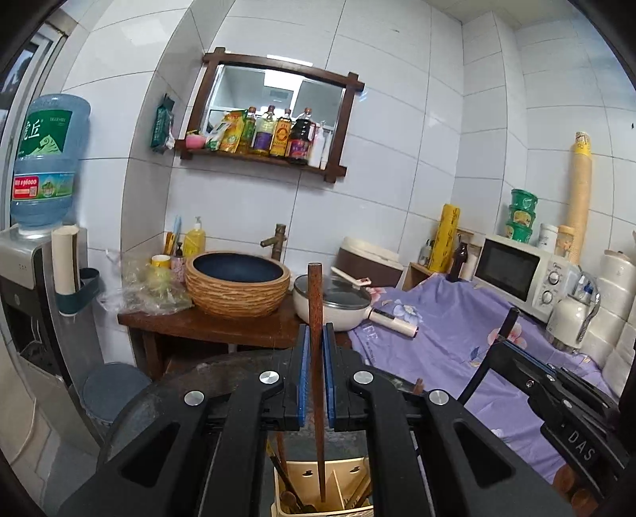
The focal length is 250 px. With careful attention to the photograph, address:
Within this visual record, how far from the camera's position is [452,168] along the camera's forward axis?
47.50 inches

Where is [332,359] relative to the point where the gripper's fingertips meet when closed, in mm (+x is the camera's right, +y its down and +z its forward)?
(6, 1, -40)

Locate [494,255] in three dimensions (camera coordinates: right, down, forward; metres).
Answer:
(0.776, -0.051, 0.862)

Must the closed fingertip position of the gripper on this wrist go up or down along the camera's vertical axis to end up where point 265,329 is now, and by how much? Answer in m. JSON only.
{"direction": "down", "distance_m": 0.164}

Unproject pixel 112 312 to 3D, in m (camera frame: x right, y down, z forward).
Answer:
(-0.728, 0.160, 0.626)

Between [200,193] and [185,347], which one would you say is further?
[200,193]

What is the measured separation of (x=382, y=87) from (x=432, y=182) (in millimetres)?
597

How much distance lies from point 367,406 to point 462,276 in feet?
3.793

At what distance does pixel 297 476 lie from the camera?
0.210 metres

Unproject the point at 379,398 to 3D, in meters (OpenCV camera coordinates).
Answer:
(0.020, 0.042, 0.068)

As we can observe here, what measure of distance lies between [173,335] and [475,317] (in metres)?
1.096

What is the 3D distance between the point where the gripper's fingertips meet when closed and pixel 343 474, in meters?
0.244

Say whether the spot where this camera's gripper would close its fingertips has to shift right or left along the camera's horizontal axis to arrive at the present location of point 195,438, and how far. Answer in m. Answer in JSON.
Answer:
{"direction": "left", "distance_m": 0.035}

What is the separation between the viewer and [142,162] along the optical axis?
1.986ft

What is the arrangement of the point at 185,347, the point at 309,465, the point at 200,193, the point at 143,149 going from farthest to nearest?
the point at 200,193, the point at 185,347, the point at 143,149, the point at 309,465

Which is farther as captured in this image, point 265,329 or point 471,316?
point 471,316

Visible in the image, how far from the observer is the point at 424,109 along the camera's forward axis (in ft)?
3.484

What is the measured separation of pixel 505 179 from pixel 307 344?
1.297 m

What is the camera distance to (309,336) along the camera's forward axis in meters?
0.112

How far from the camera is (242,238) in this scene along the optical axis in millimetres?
1072

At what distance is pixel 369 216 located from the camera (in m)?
1.185

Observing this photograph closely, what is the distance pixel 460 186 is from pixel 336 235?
0.803 meters

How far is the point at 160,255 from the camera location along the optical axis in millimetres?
942

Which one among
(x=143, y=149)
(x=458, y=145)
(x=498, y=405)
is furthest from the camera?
(x=458, y=145)

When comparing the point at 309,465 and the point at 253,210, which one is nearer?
the point at 309,465

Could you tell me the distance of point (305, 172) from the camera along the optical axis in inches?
41.38

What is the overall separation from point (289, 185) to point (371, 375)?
3.491 feet
